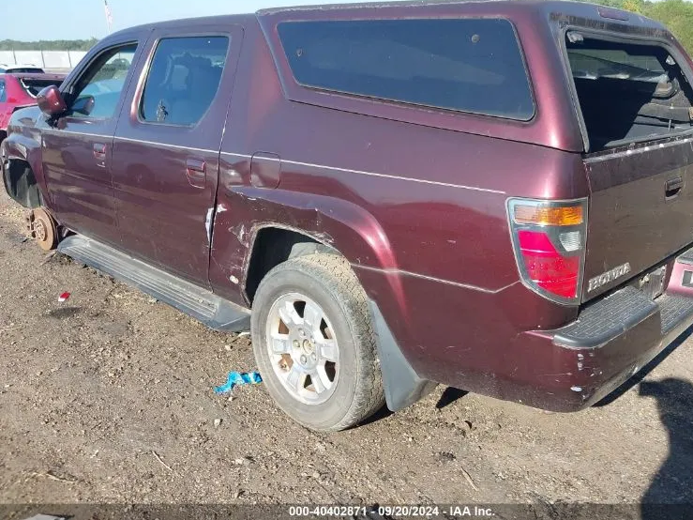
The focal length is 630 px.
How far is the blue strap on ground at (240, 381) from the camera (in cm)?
361.1
